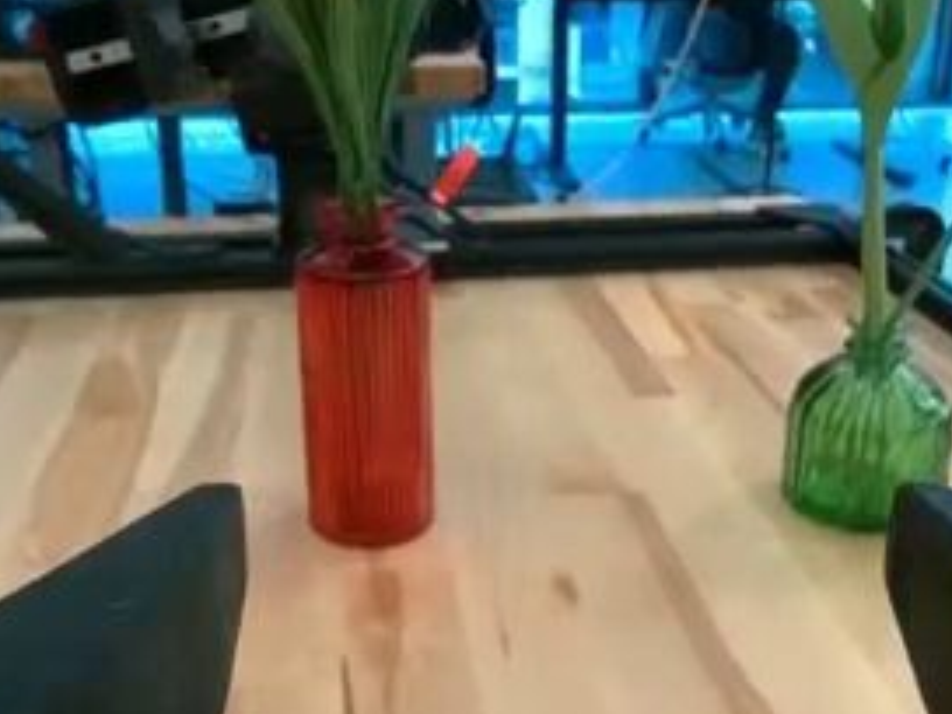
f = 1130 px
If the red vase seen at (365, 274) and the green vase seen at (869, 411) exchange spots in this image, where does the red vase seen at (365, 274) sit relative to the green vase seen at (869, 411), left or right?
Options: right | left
right
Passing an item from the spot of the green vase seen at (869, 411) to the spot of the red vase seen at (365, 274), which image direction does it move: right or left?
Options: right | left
left
